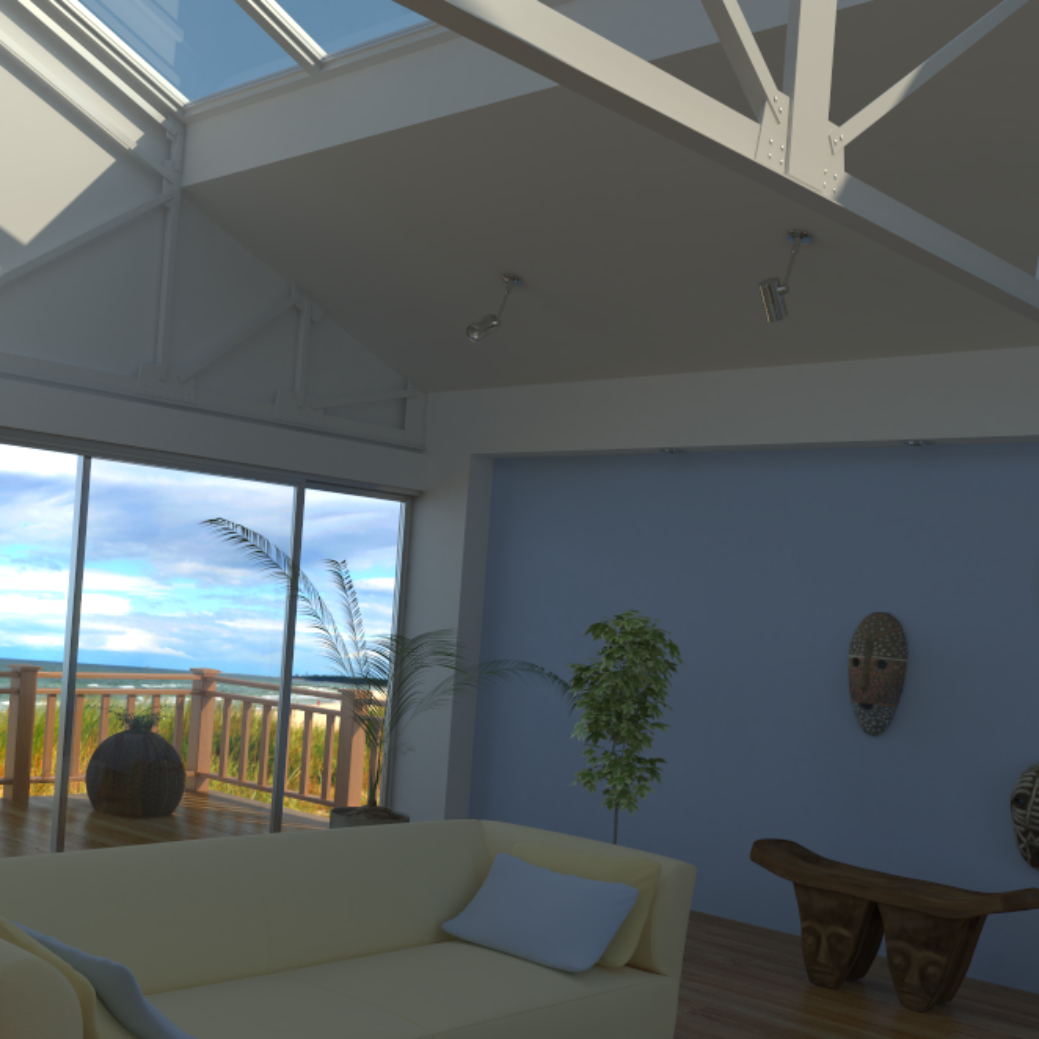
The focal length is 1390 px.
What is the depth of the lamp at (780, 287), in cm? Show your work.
Endpoints: (796, 230), (767, 321)
Physical span ≈ 36.5 cm
Apparent span = √((796 − 767)² + (321 − 230)²) = 96 px
Distance from the camera = focal length × physical span ÷ apparent span = 1390 × 36.5 ÷ 96 = 528.5 cm
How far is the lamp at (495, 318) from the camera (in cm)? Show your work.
Endpoints: (517, 275), (471, 341)
Physical span ≈ 36.6 cm
Apparent span = √((517 − 471)² + (341 − 275)²) = 80 px
Distance from the camera = focal length × physical span ÷ apparent span = 1390 × 36.6 ÷ 80 = 635.9 cm
